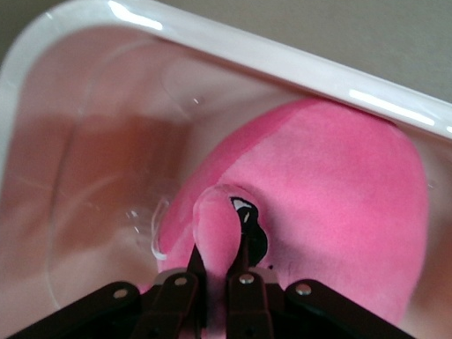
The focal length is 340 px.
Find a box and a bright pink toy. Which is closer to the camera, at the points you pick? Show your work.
Box: pixel (122, 87), depth ≈ 23.4 cm
Bright pink toy: pixel (331, 176), depth ≈ 16.8 cm
Comparison: 16.8 < 23.4
Closer: bright pink toy
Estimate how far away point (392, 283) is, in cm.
17.2
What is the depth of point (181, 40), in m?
0.14
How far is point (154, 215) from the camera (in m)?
0.30
